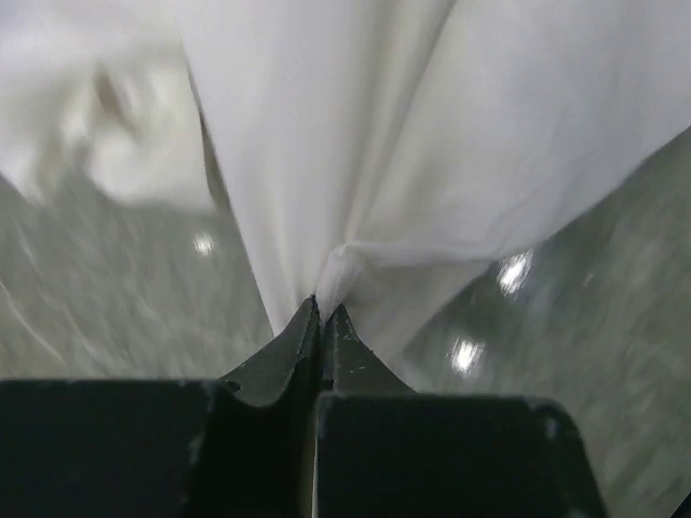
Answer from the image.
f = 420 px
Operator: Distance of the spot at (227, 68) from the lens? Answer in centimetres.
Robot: ~17.1 cm
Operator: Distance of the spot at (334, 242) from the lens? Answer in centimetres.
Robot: ~17.1 cm
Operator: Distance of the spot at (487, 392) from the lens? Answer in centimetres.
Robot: ~18.7 cm
